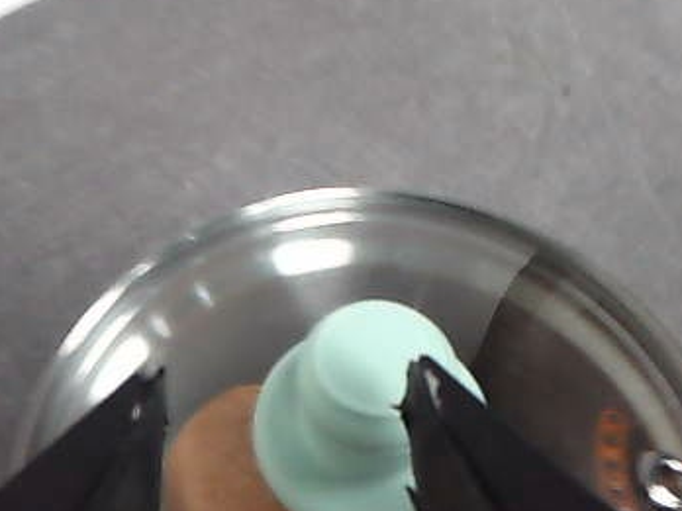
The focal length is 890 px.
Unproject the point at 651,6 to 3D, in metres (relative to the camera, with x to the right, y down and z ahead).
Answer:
(0.187, -0.151, 0.539)

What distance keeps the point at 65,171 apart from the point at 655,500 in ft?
1.11

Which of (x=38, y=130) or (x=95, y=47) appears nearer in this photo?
(x=38, y=130)

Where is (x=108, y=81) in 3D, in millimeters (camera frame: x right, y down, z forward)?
(-133, -100, 498)

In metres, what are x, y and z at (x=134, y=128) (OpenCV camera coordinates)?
(-0.112, -0.069, 0.474)

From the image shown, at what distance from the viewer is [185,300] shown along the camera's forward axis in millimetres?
243

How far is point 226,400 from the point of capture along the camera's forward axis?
0.23 metres

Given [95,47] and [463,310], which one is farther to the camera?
[95,47]

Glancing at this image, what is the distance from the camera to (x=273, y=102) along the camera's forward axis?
0.49 metres

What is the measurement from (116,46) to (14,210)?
0.437 ft

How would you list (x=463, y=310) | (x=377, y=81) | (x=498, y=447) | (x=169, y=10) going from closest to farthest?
(x=498, y=447) → (x=463, y=310) → (x=377, y=81) → (x=169, y=10)

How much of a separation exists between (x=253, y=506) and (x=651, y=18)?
43.1 cm

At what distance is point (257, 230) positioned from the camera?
254 millimetres

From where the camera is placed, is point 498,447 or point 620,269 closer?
point 498,447

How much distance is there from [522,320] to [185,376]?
8.9cm

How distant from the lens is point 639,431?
8.54 inches

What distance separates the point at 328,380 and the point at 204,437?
2.34 inches

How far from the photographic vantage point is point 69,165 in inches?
17.98

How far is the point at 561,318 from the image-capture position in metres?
0.23

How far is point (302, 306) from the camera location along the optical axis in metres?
0.24

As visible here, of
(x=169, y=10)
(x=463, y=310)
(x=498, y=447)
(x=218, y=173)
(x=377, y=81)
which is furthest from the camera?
(x=169, y=10)

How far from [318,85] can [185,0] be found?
0.12m

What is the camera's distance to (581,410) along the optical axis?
22.3 cm
